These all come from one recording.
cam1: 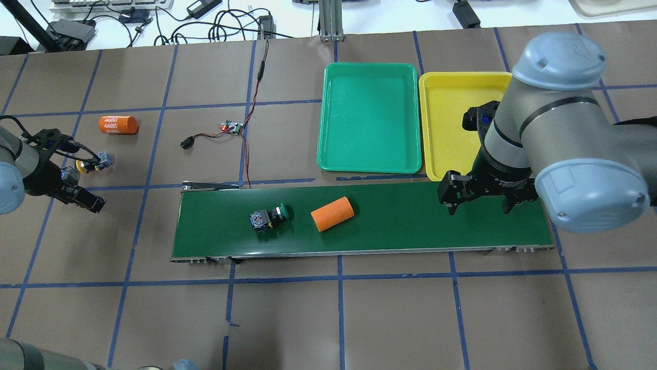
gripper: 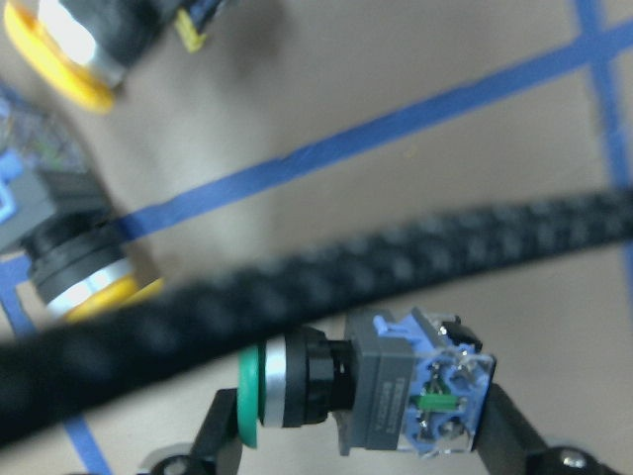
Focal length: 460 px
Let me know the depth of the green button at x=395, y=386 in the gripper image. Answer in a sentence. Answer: The z-distance from the camera to the green button at x=395, y=386 in the gripper image is 12.9cm.
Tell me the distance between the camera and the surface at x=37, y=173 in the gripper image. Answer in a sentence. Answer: Along the camera's viewing axis, the surface at x=37, y=173 in the gripper image is 17.0cm out.
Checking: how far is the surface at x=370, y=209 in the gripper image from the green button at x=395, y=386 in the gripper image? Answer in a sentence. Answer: From the surface at x=370, y=209 in the gripper image to the green button at x=395, y=386 in the gripper image it is 8.3cm.
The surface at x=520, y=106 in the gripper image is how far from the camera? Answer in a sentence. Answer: The surface at x=520, y=106 in the gripper image lies at roughly 18.4cm from the camera.
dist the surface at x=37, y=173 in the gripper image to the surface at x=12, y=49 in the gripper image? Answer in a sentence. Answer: In the real scene, the surface at x=37, y=173 in the gripper image and the surface at x=12, y=49 in the gripper image are separated by 4.9cm, point to point.
